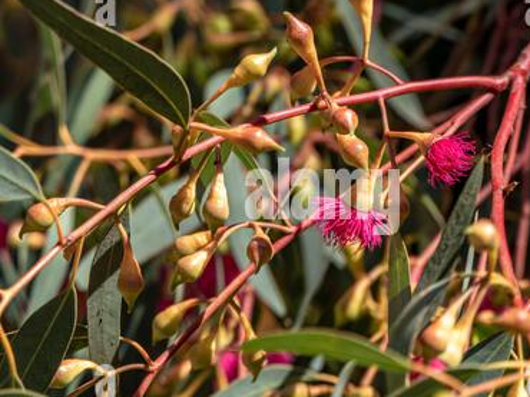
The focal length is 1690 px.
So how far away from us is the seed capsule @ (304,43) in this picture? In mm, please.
536 millimeters
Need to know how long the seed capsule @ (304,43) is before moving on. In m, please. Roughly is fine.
0.03 meters
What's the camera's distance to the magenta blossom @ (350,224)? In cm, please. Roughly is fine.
56 centimeters
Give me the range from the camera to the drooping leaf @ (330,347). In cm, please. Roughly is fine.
50 centimeters
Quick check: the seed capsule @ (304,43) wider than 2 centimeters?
No
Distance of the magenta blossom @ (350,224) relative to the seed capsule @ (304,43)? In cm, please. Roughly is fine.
6 centimeters
